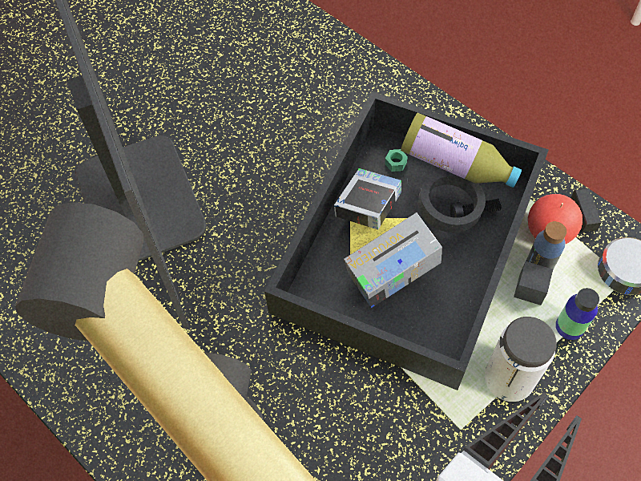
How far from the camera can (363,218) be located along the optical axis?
1188 mm

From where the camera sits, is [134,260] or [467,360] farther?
[467,360]

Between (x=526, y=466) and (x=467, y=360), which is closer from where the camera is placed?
(x=467, y=360)

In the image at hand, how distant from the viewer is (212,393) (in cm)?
62.9

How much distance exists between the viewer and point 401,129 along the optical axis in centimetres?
132.3

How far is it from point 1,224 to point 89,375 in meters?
0.317

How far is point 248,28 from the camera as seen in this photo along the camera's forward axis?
1.473 metres

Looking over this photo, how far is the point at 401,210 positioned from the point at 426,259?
17.2 centimetres

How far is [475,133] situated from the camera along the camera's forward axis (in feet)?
4.100

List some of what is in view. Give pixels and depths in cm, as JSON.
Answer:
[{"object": "bolt", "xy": [469, 208], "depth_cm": 123.1}, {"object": "bottle", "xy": [457, 152], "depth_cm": 117.9}, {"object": "monitor", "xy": [147, 168], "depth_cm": 130.7}]

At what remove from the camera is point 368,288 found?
1.093 m

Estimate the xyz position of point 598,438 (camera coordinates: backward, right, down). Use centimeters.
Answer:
(-176.3, 62.5, 44.5)

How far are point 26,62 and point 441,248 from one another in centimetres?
85.9

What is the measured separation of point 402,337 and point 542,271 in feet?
0.749

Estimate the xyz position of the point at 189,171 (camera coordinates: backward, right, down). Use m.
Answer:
(-1.314, -0.220, -0.115)

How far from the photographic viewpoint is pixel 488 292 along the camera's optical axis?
1.107 m

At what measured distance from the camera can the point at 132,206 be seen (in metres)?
0.816

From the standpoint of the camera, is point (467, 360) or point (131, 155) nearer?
point (467, 360)
